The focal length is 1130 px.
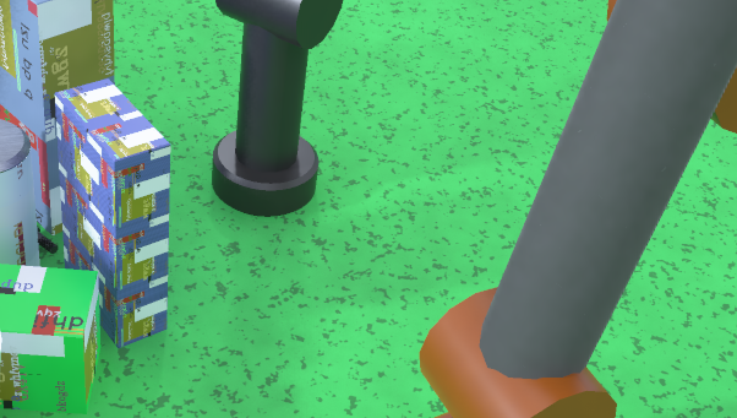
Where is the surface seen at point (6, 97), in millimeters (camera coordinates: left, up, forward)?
(274, 84, 843)

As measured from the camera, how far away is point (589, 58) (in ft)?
3.952

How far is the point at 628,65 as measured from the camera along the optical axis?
523 millimetres

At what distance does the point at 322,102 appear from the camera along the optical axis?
1.077 meters

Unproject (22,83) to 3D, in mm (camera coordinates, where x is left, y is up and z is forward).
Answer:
(253, 91, 815)

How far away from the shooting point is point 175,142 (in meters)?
0.998

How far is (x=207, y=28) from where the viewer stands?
3.792 feet

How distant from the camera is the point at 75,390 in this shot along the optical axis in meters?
0.734

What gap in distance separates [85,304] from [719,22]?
42.9 centimetres

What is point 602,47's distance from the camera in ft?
1.770

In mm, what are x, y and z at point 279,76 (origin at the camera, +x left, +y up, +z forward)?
(68, 102, 867)

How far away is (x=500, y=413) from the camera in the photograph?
62.1 centimetres

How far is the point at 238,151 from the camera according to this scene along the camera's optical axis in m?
0.929
